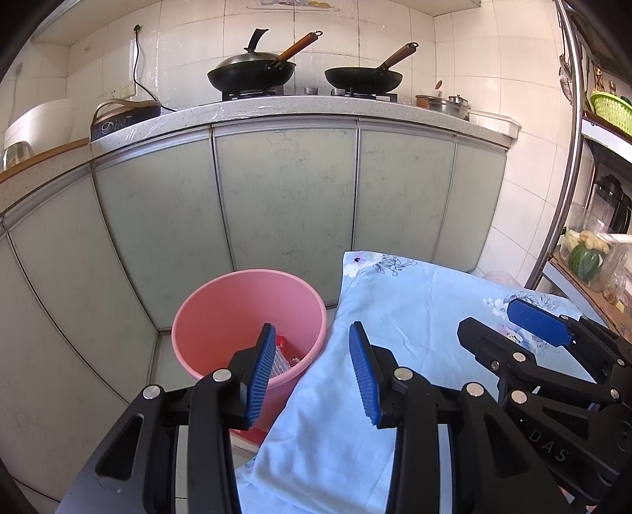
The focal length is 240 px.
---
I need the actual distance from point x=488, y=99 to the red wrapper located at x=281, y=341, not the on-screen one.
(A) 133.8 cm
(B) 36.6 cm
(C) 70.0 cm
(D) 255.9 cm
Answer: A
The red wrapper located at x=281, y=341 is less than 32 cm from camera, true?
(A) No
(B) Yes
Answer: A
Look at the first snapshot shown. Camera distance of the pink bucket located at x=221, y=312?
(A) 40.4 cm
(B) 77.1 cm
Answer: A
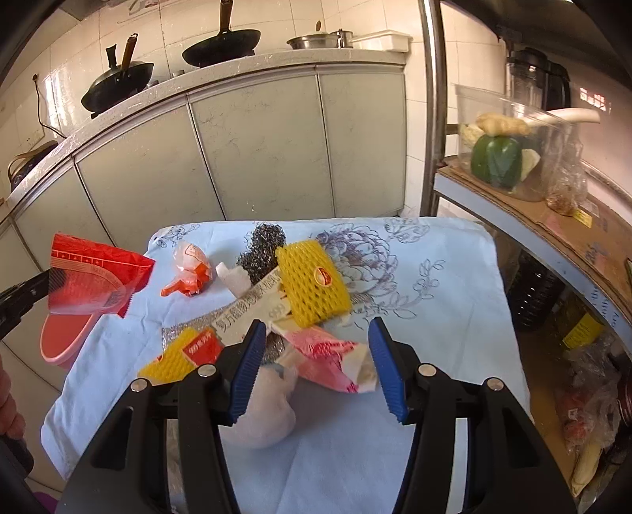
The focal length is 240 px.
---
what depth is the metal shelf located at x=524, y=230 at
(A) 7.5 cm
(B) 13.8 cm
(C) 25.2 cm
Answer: C
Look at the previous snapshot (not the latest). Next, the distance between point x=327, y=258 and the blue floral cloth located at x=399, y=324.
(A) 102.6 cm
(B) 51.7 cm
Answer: B
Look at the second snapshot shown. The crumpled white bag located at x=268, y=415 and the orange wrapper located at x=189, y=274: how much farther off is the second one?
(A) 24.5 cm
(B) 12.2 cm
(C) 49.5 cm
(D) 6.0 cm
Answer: B
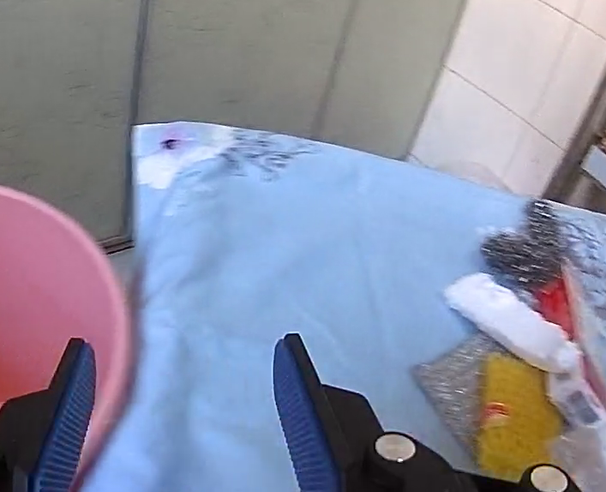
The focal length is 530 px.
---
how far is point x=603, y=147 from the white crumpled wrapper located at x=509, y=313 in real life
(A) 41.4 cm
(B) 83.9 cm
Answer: A
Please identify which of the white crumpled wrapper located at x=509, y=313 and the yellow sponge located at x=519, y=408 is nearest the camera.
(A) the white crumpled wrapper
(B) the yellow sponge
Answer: B
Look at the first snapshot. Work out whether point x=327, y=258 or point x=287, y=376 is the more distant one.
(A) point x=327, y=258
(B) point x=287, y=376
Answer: A
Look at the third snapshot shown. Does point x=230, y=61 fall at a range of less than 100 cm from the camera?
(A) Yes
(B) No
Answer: A
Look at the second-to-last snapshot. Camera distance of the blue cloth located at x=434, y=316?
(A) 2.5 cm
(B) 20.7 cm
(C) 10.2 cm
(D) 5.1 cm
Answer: B
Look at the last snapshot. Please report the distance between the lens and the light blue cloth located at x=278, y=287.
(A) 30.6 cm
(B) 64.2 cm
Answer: A
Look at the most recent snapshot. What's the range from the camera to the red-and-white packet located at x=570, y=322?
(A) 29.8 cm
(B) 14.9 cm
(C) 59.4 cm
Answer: A
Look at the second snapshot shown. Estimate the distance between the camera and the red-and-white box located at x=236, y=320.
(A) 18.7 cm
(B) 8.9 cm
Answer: A
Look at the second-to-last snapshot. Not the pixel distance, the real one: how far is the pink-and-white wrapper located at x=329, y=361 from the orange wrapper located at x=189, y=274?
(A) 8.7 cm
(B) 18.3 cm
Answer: B
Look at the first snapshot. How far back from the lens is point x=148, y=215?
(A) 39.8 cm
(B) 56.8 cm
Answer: B
